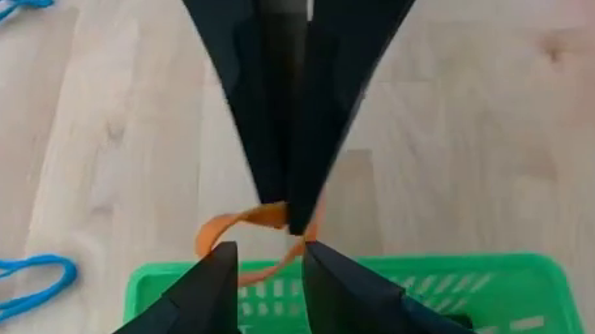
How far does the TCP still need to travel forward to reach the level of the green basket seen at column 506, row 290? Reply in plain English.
Along where the gripper points, the separation between its tips and the green basket seen at column 506, row 290 is 3.9 cm.

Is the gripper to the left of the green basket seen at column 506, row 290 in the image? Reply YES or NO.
YES

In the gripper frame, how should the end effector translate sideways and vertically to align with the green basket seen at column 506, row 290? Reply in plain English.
In gripper coordinates, pointing the fingers straight at the green basket seen at column 506, row 290 calls for a shift of 9.2 cm to the right and 3.3 cm down.

